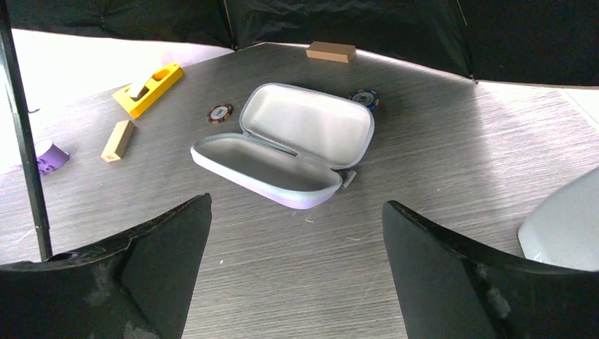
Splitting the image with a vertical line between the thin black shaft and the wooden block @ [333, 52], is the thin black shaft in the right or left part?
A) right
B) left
B

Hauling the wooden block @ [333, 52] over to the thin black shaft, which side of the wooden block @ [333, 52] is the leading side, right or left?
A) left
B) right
A

